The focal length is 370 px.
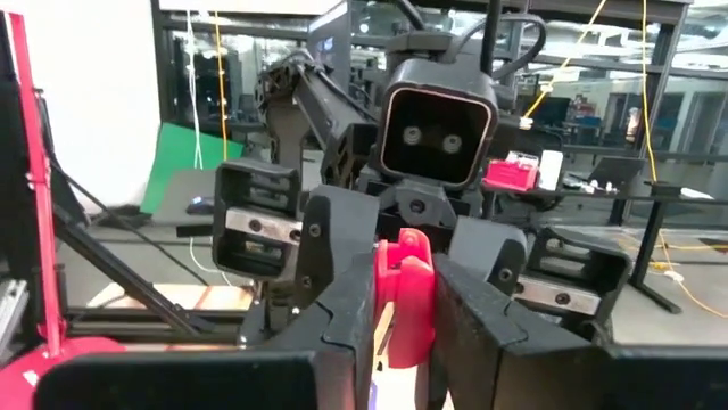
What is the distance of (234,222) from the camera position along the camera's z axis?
170 mm

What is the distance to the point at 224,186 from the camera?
169 millimetres

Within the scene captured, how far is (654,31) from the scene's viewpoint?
3719mm

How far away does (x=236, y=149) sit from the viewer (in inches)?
134.79

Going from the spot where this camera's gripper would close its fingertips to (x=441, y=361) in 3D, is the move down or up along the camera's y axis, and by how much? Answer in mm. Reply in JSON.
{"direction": "down", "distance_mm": 21}

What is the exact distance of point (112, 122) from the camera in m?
3.236

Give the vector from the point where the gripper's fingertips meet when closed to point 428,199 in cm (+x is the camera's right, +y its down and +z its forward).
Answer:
(1.6, -2.1, 5.8)

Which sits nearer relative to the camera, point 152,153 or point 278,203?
point 278,203

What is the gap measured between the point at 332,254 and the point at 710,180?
5.671 m

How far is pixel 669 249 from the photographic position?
12.065 ft

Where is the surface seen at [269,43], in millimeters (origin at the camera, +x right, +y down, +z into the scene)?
(-972, -1547, 3505)

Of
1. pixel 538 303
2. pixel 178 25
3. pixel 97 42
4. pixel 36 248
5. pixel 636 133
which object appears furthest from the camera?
pixel 636 133

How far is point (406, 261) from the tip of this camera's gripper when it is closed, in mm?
19

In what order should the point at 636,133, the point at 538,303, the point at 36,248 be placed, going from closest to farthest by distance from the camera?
the point at 538,303 < the point at 36,248 < the point at 636,133

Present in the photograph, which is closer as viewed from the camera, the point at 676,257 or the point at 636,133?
the point at 676,257

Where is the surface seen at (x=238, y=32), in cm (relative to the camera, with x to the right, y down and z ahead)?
(-125.4, -164.0, 346.4)

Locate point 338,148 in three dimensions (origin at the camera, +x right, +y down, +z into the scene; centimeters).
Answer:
(-2.5, -4.4, 28.4)

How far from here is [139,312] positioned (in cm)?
62.4

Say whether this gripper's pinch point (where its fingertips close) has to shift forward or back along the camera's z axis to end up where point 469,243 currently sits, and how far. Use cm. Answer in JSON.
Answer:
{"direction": "forward", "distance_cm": 3.6}

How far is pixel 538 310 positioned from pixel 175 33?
4.109 metres

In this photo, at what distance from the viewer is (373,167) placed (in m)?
0.185

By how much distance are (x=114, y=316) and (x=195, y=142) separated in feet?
10.205

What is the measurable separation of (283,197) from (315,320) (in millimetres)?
118

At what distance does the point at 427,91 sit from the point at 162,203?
1084mm

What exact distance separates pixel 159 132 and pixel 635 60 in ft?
15.754

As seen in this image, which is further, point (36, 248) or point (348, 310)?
point (36, 248)

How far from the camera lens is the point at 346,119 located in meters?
0.348
